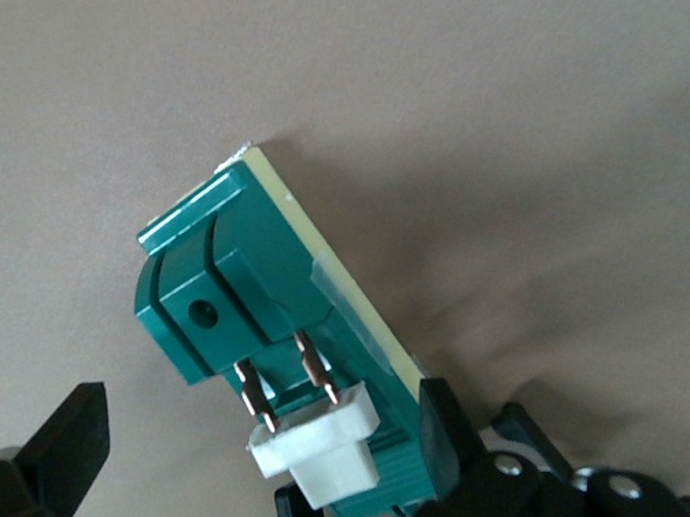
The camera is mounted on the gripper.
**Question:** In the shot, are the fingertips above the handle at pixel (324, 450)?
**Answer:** Yes.

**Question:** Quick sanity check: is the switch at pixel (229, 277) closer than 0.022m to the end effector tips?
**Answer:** No.

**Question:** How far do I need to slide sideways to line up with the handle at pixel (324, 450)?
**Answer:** Should be 1.8cm to the right.

